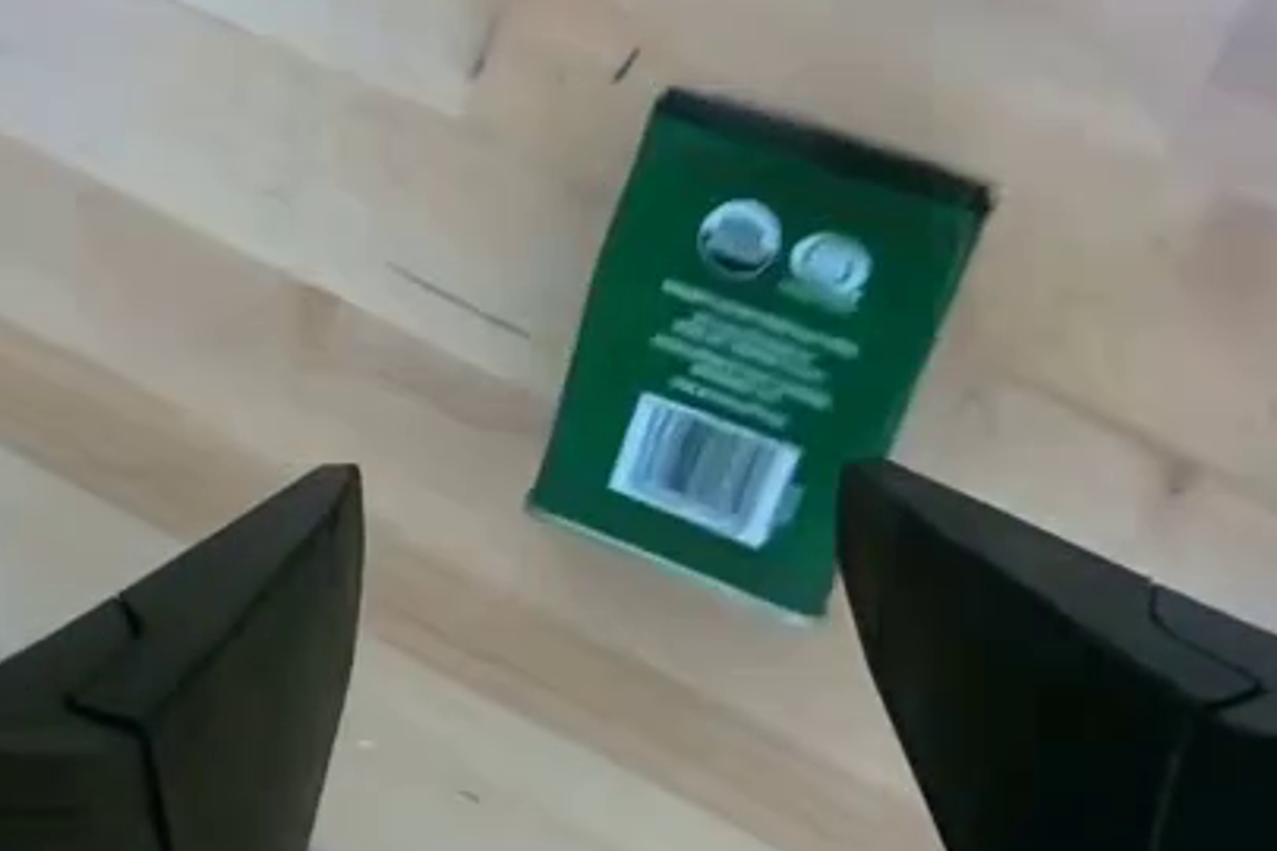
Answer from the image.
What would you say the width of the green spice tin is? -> Approx. 5.7 cm.
